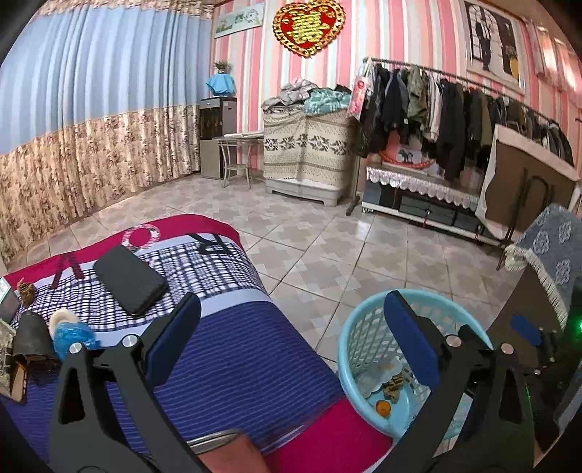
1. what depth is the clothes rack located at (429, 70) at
about 121.6cm
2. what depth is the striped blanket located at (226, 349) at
about 22.0cm
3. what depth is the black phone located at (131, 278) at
about 27.4cm
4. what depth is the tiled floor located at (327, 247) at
about 136.8cm
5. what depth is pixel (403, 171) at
about 173.5cm
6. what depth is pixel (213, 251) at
about 37.5cm
